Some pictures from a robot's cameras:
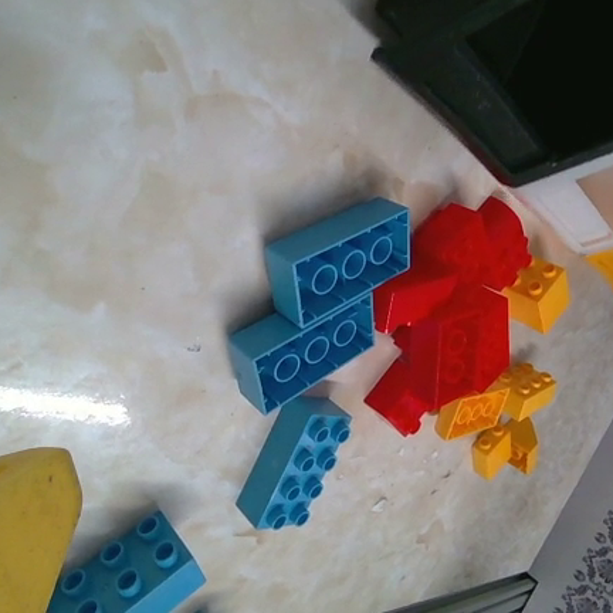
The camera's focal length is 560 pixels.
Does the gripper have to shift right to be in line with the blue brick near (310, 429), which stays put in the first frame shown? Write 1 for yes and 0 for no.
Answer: 0
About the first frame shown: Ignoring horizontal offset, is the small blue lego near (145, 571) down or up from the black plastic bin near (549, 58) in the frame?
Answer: Down.
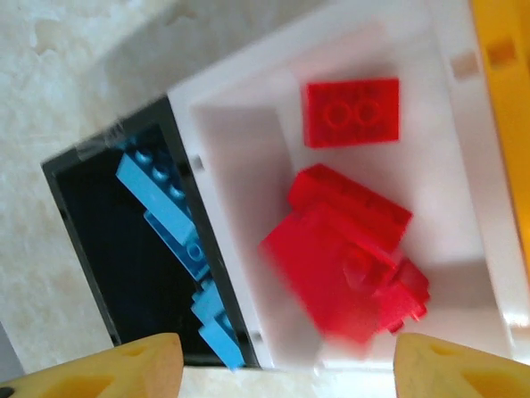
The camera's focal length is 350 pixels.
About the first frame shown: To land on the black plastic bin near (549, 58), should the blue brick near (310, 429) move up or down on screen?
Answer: Up.
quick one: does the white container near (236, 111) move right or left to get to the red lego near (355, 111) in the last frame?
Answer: Right.
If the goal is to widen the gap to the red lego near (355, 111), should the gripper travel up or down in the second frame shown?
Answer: Down.
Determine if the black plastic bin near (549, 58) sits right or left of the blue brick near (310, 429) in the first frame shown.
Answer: Right.
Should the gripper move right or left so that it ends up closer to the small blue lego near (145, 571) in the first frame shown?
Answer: Left.
